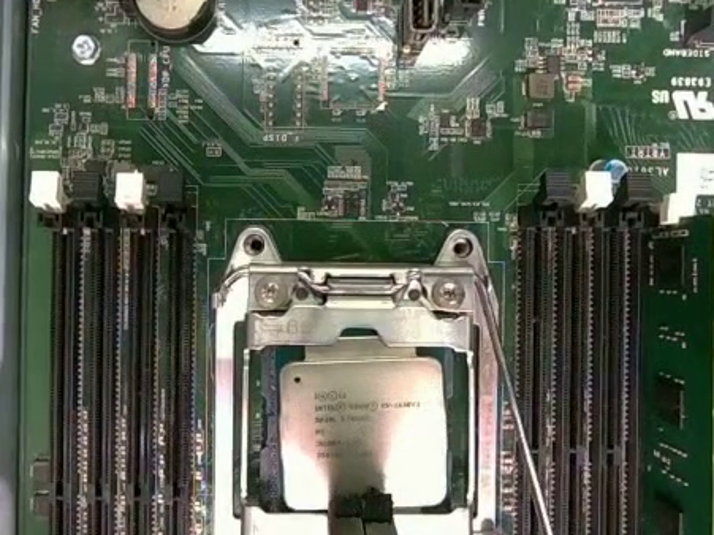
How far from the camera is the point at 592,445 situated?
0.565ft

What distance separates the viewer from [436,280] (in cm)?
16.6

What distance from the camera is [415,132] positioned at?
171 millimetres

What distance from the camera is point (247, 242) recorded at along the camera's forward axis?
0.168 m

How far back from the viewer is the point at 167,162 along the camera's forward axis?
0.542 feet

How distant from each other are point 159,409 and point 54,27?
0.107 m

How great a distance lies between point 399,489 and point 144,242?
0.092 m

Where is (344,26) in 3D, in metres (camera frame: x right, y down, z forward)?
(-0.004, -0.066, 0.169)

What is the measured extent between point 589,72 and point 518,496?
11.8 centimetres

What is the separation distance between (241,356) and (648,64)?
137 mm

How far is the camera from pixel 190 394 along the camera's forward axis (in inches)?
6.48

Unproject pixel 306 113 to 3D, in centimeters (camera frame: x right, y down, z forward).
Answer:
(-1.4, -4.2, 16.9)

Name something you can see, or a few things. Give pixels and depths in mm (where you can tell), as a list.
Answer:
- cpu cover (233, 420): 166 mm
- green memory stick (681, 420): 155 mm
- thin wire locking lever (515, 420)

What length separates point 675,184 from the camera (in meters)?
0.178

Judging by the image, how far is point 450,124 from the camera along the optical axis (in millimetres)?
172
